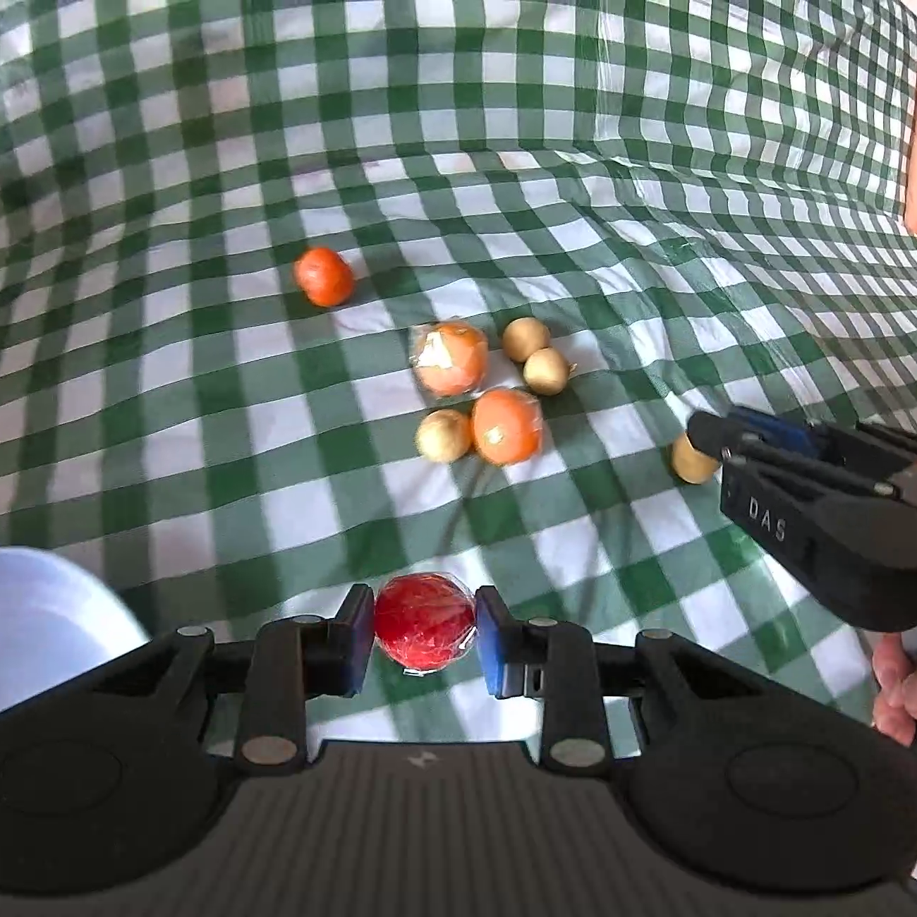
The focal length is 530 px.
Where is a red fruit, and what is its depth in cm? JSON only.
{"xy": [424, 616], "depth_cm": 13.9}
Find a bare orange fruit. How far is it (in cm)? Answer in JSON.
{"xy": [506, 415], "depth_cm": 24.0}
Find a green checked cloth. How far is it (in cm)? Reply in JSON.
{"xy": [110, 380], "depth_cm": 26.8}
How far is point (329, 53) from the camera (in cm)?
32.8
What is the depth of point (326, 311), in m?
0.302
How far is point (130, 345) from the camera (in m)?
0.281
